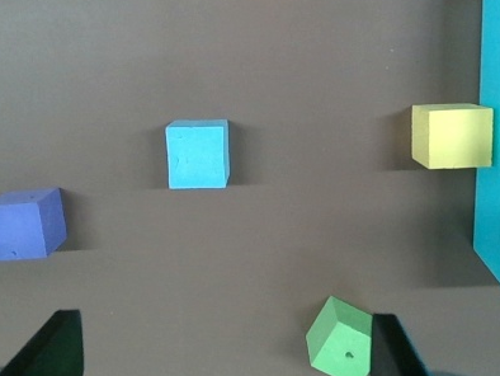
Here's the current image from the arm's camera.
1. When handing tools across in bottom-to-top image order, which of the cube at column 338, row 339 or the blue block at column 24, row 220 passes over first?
The cube
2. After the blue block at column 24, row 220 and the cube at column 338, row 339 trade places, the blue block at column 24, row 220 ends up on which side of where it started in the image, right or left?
Right
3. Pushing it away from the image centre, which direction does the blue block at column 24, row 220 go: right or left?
Left
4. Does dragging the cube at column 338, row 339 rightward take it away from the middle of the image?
Yes
